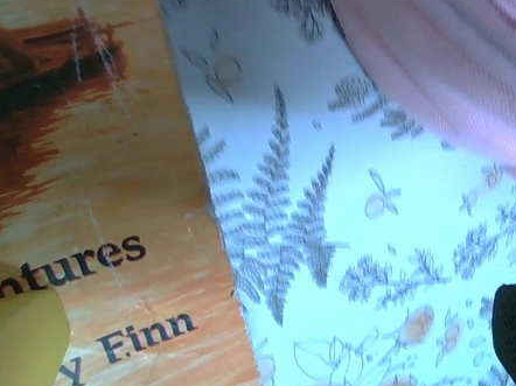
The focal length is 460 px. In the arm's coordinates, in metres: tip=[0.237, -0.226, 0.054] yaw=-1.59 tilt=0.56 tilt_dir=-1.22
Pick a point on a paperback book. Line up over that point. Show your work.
Paperback book: pixel (27, 130)
Spot straight below the gripper: (207, 232)
Offset right in the picture ≈ -0.041 m
Offset up in the picture ≈ 0.040 m
Picture right, in the arm's axes = (cos(yaw), sin(yaw)) = (cos(-1.59), sin(-1.59)) = (-0.019, -1.000)
Picture up, in the arm's axes = (-sin(yaw), cos(yaw)) = (1.000, -0.019)
Move = offset right · picture right + offset up · picture up = -0.041 · (-0.019, -1.000) + 0.040 · (1.000, -0.019) = (0.041, 0.040) m
Goal = tip + move = (0.237, -0.226) + (0.041, 0.040) = (0.278, -0.186) m
Distance to move = √(0.041² + 0.040²) = 0.057 m
Lined up before the move (within 0.02 m)? 0.057 ≥ 0.02, so no
